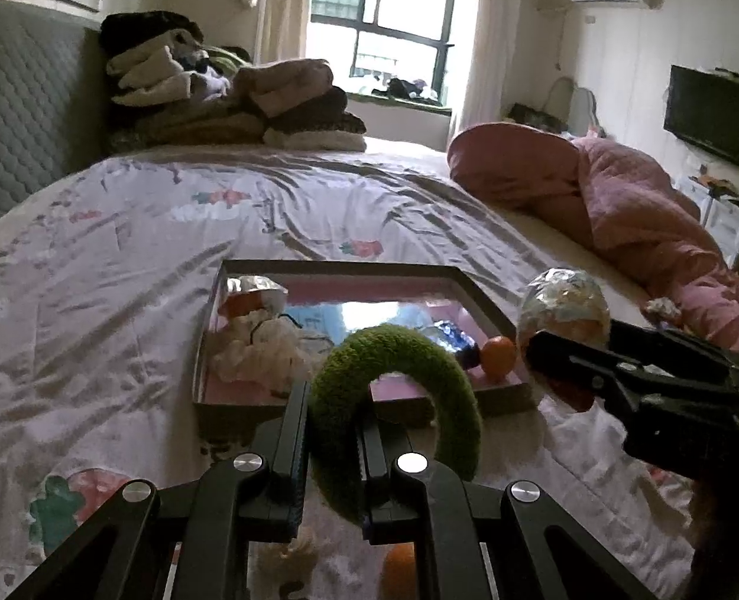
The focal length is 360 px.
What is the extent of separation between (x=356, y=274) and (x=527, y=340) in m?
0.31

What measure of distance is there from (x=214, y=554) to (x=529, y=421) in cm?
30.3

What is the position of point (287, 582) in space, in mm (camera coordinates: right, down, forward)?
(-41, 156, 153)

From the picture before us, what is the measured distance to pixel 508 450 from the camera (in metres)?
0.26

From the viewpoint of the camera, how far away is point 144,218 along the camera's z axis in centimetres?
50.3

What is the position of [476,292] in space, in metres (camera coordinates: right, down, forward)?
(0.132, -0.009, 0.435)

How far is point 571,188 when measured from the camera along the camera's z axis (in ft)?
2.73

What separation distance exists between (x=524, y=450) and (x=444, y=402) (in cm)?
20.0

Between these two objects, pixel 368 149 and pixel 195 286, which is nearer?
pixel 195 286

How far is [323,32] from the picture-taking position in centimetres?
275.2

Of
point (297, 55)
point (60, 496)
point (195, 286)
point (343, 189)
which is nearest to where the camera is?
point (60, 496)

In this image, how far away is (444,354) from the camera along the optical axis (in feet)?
0.38

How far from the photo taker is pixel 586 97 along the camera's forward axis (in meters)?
2.36

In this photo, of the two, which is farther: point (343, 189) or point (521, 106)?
point (521, 106)

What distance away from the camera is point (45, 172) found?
2.097ft

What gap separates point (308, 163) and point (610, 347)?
34.29 inches

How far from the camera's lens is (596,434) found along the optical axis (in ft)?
0.92

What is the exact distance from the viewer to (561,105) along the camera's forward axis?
279.1cm

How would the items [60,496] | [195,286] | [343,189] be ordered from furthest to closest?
1. [343,189]
2. [195,286]
3. [60,496]

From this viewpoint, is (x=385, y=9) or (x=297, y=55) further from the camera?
(x=385, y=9)

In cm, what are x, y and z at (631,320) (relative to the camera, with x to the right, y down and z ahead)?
(44.6, 3.5, 50.2)

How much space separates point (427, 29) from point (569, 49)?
1.42 m

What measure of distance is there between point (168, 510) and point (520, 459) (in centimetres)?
26.5
